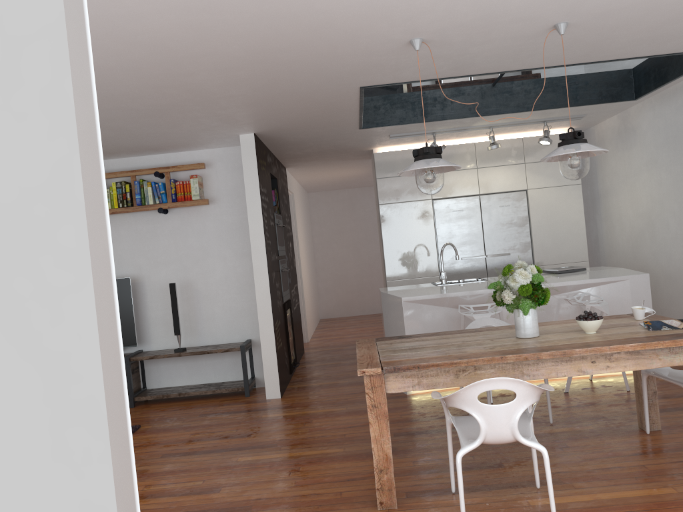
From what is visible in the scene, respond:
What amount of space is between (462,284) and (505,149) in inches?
88.2

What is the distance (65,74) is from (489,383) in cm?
212

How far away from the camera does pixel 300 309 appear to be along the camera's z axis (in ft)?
29.0

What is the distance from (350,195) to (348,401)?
22.6 ft

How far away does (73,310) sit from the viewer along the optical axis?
112cm

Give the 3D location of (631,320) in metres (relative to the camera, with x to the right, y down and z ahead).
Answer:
(1.77, 0.39, 3.62)

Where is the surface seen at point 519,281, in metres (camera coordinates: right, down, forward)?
(1.00, 0.14, 3.31)

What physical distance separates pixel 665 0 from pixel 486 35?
3.10 feet

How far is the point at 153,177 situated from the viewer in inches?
241

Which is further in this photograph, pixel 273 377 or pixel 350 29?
pixel 273 377

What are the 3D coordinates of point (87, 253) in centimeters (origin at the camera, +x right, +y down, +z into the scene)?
(-48, -1, 112)

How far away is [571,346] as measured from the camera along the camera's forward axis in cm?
302

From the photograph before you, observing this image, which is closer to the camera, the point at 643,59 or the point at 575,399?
the point at 575,399

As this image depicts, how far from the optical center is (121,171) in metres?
6.13

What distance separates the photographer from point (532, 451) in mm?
3068

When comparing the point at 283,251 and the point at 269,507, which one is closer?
the point at 269,507

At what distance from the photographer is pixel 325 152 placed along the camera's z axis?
7.04m

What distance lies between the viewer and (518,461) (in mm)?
3468

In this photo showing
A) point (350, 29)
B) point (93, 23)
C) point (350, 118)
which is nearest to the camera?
point (93, 23)

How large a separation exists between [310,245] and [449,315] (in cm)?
609

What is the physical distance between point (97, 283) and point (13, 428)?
0.32 meters

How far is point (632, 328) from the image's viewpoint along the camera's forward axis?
11.0 feet

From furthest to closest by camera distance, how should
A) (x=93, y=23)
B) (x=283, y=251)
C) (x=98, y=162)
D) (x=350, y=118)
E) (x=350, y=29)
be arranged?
(x=283, y=251)
(x=350, y=118)
(x=350, y=29)
(x=93, y=23)
(x=98, y=162)
